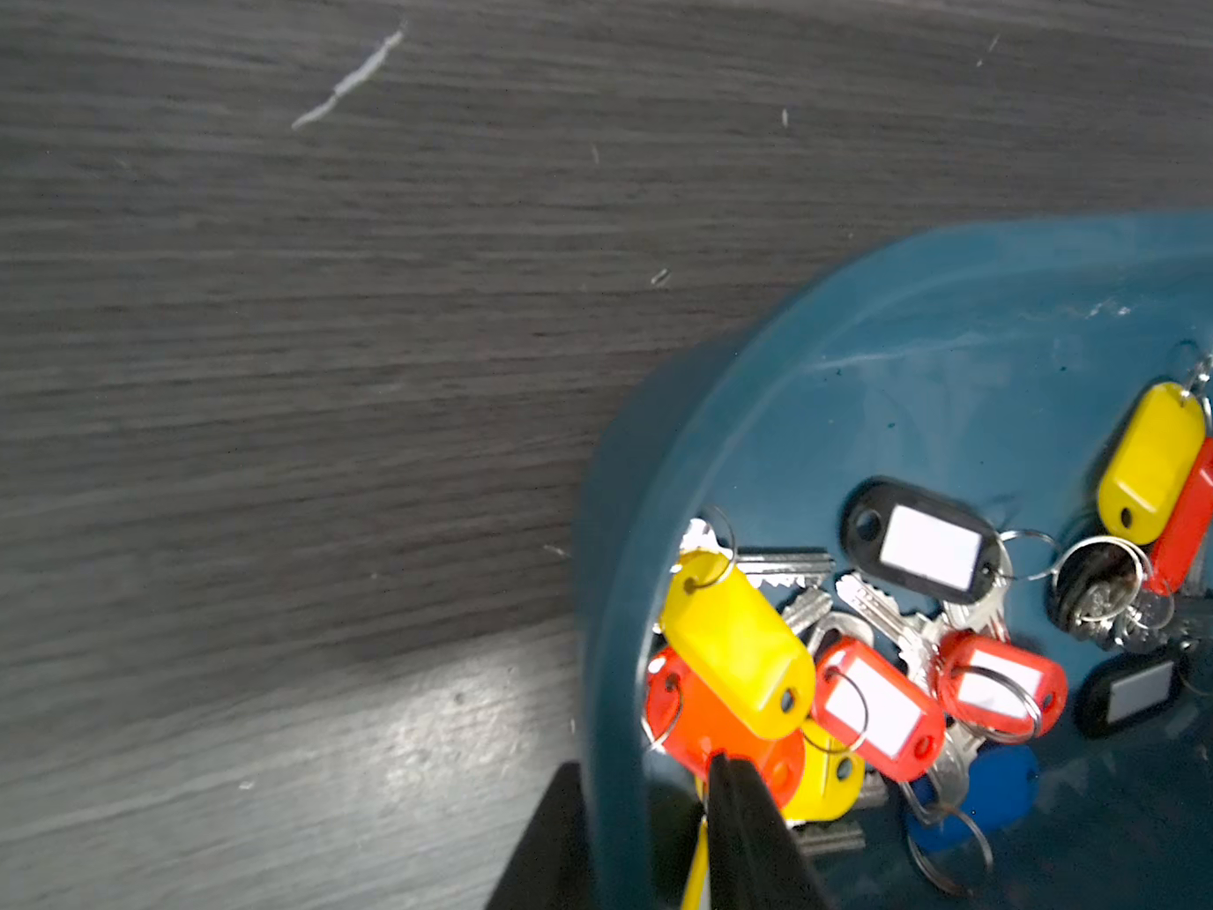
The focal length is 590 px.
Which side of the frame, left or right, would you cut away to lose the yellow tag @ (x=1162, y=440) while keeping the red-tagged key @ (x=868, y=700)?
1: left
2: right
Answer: 2: right
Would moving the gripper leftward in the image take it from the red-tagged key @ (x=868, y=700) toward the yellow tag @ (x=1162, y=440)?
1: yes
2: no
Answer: 2: no
